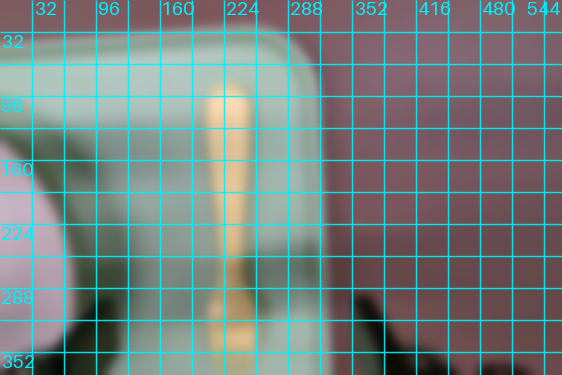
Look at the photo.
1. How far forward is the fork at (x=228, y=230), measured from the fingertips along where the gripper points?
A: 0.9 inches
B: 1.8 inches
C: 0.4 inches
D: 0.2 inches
B
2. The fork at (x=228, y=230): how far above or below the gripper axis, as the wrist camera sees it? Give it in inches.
up by 0.7 inches
